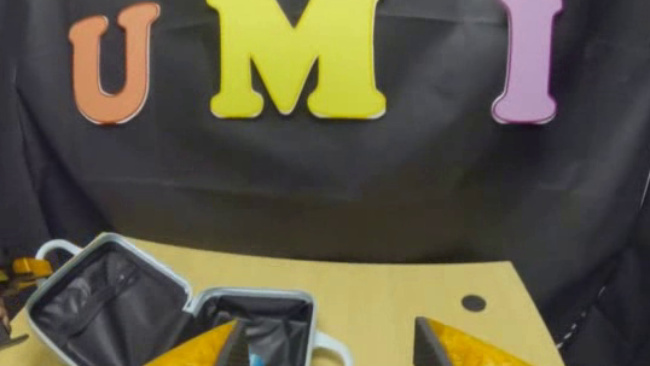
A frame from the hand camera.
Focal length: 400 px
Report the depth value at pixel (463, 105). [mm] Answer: 669
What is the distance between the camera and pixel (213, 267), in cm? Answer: 85.9
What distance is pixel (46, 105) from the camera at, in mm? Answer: 868
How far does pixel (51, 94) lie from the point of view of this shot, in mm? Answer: 853
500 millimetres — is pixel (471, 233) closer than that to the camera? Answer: nope
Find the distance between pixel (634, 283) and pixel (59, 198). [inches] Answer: 68.1
